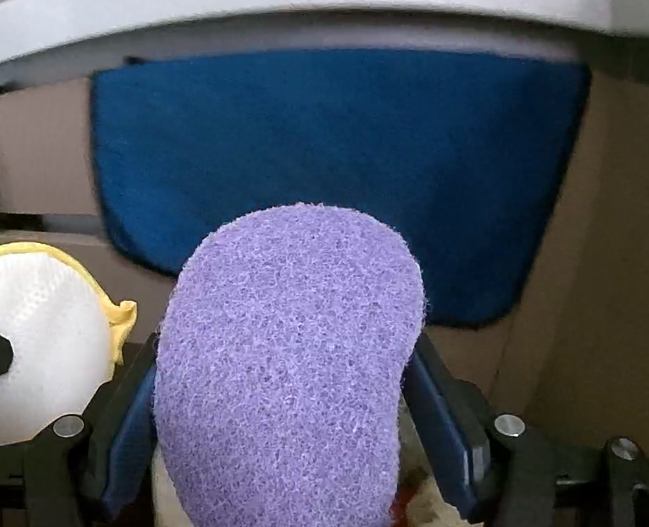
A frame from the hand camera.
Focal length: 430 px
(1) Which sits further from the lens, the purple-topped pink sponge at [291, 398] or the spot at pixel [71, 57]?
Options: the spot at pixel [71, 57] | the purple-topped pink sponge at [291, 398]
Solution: the spot at pixel [71, 57]
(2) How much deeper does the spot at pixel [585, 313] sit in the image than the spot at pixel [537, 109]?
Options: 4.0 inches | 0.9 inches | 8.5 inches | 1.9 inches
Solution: 1.9 inches
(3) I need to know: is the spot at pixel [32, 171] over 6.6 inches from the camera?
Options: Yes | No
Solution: Yes
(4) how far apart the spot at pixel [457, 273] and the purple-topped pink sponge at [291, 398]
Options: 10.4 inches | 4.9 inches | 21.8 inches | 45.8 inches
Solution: 10.4 inches
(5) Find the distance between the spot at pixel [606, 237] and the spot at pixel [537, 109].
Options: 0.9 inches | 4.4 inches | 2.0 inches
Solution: 4.4 inches
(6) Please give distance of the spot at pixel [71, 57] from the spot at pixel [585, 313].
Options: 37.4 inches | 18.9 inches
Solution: 18.9 inches
